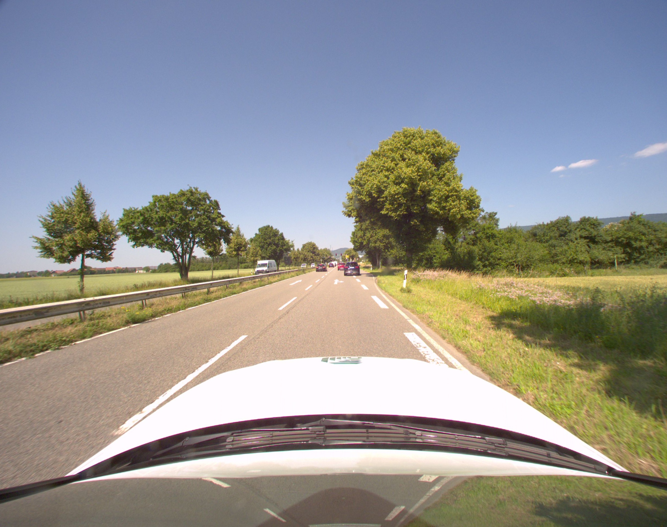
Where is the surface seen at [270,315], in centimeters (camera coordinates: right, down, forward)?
(-205, 159, 759)

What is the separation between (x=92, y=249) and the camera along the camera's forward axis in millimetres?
21349

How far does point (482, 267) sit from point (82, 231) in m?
36.7

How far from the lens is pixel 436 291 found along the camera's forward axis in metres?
11.5

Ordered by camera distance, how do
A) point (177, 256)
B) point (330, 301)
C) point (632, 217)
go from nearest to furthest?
point (330, 301) → point (177, 256) → point (632, 217)

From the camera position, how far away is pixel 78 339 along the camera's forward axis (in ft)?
17.3

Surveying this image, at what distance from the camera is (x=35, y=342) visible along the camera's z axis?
4619 millimetres

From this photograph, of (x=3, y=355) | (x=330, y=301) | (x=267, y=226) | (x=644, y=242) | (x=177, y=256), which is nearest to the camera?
(x=3, y=355)

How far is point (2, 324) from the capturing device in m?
4.80

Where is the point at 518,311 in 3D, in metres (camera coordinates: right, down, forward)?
(4.36, 1.18, 6.03)

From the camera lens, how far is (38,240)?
64.7ft

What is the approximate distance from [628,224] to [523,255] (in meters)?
26.2

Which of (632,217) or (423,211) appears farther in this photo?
(632,217)

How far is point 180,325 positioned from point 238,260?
49486mm

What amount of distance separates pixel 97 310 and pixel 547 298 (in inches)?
497

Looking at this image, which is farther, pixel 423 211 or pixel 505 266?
pixel 505 266

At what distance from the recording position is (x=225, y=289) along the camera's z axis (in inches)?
541

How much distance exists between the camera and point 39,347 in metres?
4.64

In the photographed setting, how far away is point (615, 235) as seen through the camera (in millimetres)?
35141

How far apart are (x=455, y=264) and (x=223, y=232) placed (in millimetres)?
30891

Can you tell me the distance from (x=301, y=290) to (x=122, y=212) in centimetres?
2695

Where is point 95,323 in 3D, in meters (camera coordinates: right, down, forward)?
(-5.75, 1.42, 5.91)

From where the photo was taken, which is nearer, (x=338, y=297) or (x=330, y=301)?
(x=330, y=301)
